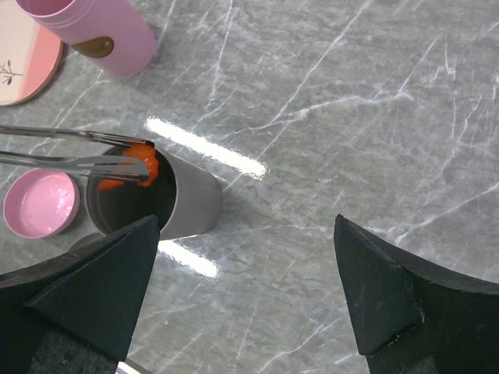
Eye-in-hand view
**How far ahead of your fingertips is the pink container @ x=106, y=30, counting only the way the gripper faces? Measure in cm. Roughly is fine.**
33 centimetres in the pointing direction.

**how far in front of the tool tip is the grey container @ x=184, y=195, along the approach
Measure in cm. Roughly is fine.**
Around 11 centimetres to go.

